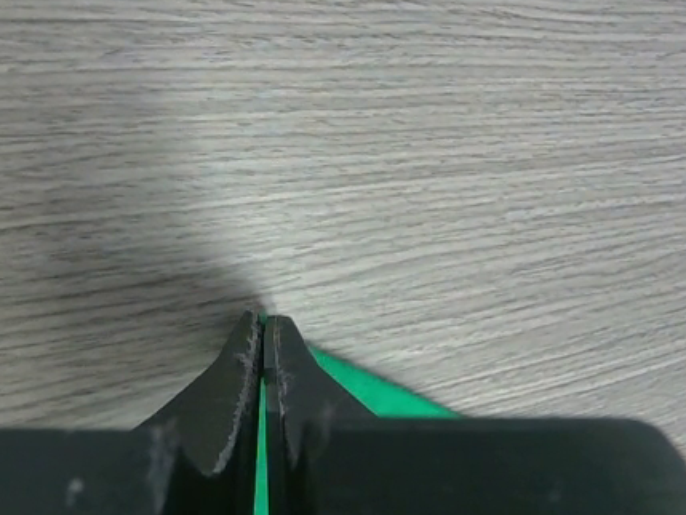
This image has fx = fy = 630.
depth of pixel (675,63)
No need to be exact. Write numbers in words.

Twenty centimetres

depth of pixel (139,37)
No need to be exact. Write numbers in words.

Twelve centimetres

depth of pixel (19,331)
No need to be exact. Write numbers in words.

Twelve centimetres

depth of pixel (477,31)
No need to be exact. Write numbers in words.

Seventeen centimetres

depth of pixel (659,413)
No need to be exact. Write numbers in words.

Twenty-four centimetres

depth of pixel (344,195)
No need to be exact. Write numbers in words.

Sixteen centimetres

